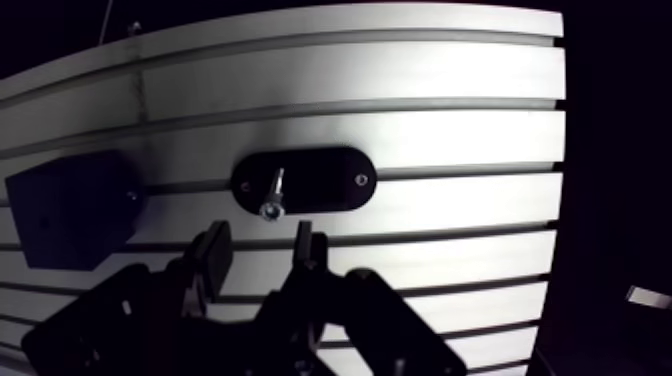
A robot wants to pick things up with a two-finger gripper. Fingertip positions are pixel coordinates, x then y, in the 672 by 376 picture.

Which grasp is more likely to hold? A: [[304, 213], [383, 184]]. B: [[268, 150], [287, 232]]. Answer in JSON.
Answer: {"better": "B", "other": "finger_hits_object"}

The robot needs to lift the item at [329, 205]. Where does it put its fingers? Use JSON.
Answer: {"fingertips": [[284, 145], [310, 225]]}

